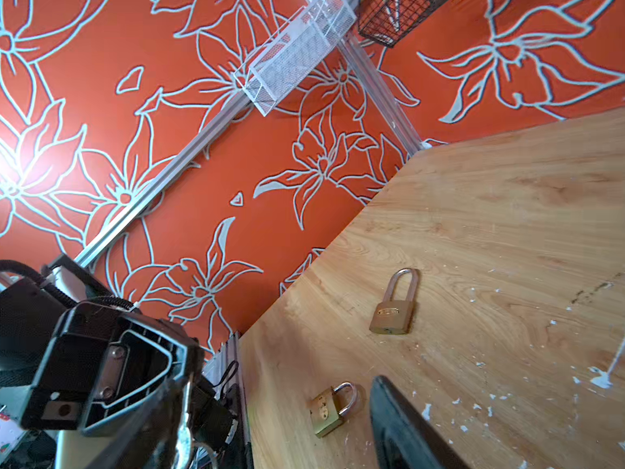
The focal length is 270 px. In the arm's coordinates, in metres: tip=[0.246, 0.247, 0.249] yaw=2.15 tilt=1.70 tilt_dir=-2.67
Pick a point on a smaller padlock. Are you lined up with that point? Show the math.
Smaller padlock: pixel (330, 408)
Where the gripper would land if it went straight down: below the picture
Offset right in the picture ≈ -0.097 m
Offset up in the picture ≈ 0.203 m
Picture right, in the arm's axes = (cos(yaw), sin(yaw)) = (cos(2.15), sin(2.15)) = (-0.547, 0.837)
Picture up, in the arm's axes = (-sin(yaw), cos(yaw)) = (-0.837, -0.547)
Move = offset right × picture right + offset up × picture up = -0.097 × (-0.547, 0.837) + 0.203 × (-0.837, -0.547) = (-0.117, -0.192) m
New position = tip + move = (0.246, 0.247) + (-0.117, -0.192) = (0.129, 0.055) m
Length of the move = √((-0.117)² + (-0.192)²) = 0.225 m
Lined up (within 0.02 m)? 0.225 ≥ 0.02, so no
